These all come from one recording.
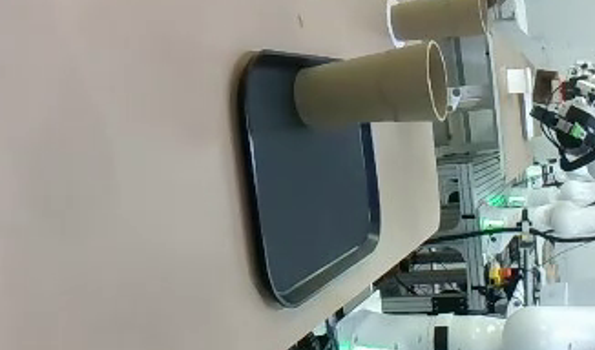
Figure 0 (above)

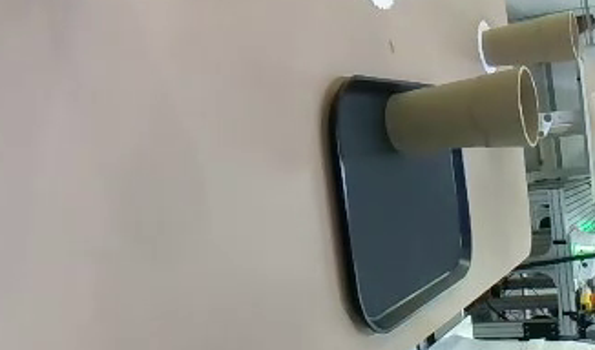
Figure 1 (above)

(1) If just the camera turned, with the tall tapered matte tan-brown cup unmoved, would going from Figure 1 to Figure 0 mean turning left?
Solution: no
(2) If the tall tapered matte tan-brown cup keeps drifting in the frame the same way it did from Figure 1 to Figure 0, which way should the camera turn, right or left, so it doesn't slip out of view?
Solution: left
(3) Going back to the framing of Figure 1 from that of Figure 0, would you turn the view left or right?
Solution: left
